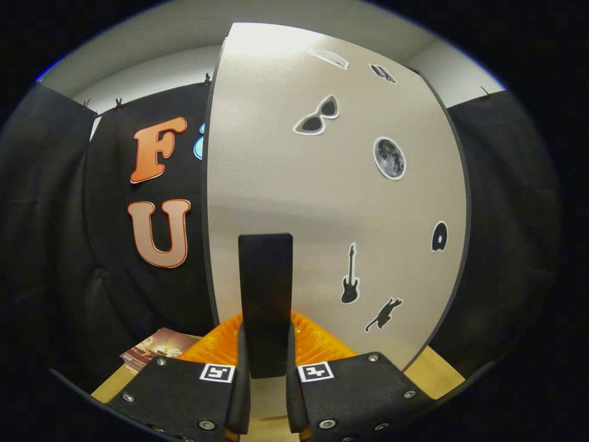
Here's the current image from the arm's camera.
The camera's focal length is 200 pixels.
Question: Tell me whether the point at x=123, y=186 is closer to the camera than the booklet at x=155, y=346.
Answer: no

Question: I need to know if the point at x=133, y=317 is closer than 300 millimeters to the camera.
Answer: no

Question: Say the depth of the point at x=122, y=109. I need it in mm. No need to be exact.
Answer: 574 millimeters

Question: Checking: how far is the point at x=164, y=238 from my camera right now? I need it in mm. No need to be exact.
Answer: 603 millimeters

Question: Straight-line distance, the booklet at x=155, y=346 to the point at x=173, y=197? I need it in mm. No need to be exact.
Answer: 577 millimeters

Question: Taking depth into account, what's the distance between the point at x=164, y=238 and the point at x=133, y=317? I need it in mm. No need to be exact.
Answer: 476 millimeters

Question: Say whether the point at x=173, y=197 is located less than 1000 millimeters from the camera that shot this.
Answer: yes

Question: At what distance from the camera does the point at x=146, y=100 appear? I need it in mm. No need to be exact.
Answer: 599 millimeters

